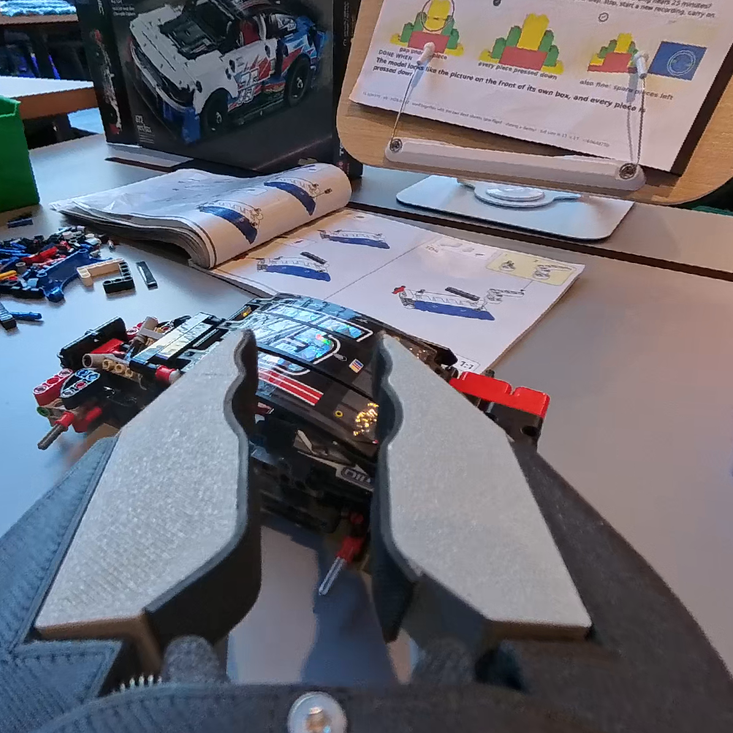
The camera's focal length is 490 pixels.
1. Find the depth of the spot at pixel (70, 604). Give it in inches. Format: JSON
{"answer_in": 2.3}
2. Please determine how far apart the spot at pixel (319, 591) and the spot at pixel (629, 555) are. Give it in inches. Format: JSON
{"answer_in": 5.6}
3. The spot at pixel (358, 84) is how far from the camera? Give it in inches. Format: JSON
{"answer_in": 19.3}
